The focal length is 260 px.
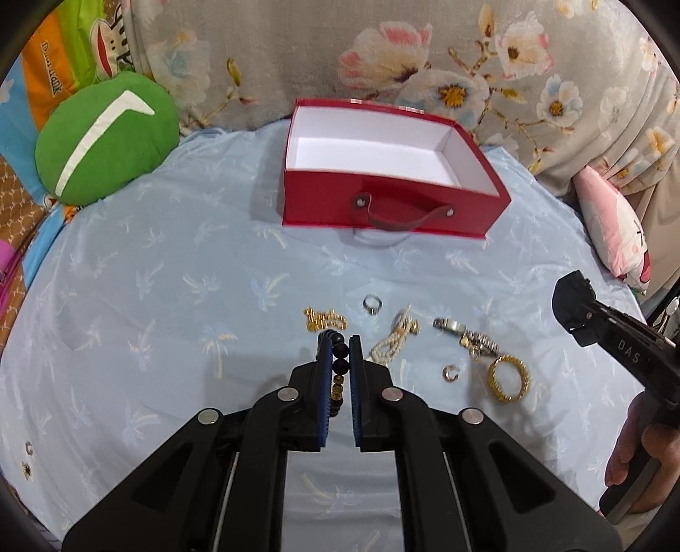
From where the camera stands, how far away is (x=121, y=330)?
8.28 inches

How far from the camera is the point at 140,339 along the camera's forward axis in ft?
0.69

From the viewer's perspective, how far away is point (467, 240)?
0.38 m

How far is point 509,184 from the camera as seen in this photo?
50.9cm

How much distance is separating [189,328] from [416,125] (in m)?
0.52

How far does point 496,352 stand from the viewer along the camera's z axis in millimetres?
254

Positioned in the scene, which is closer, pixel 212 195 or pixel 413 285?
pixel 413 285

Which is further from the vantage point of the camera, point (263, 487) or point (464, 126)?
point (464, 126)

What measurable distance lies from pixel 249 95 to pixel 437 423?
62.0 centimetres

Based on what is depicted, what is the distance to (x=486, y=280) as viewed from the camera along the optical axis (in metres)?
0.33

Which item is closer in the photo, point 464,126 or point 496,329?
point 496,329

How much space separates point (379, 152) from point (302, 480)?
526mm

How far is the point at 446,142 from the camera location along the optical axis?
0.48 metres

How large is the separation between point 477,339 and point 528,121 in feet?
1.98

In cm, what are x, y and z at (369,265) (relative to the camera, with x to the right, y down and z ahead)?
(3.7, -1.3, 31.9)

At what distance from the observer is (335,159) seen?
442 mm

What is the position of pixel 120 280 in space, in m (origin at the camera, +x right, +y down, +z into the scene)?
(-0.282, 0.007, 0.249)

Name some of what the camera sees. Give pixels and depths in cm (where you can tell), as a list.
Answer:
- red box (383, 208): 33.2 cm
- blue sheet (170, 297): 25.0 cm
- black bead bracelet (339, 364)
